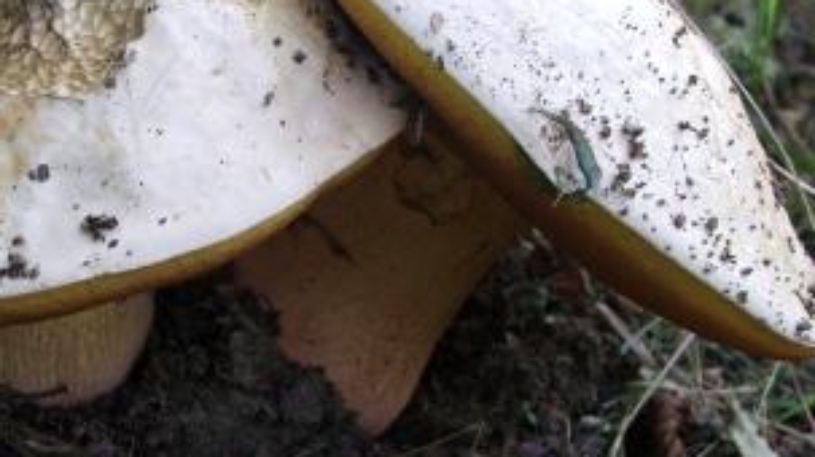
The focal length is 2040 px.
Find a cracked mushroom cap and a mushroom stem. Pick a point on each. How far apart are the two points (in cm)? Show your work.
Cracked mushroom cap: at (39, 65), depth ~ 36.4 cm
Mushroom stem: at (383, 272), depth ~ 43.4 cm
Offset in the image plane ~ 7.9 cm
Depth offset = 43.4 - 36.4 = 7.0 cm
Straight-line distance = sqrt(offset in the image plane**2 + depth offset**2) = sqrt(7.9**2 + 7.0**2) = 10.6 cm
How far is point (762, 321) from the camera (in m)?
0.37
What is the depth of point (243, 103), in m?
0.36
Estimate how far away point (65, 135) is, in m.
0.35
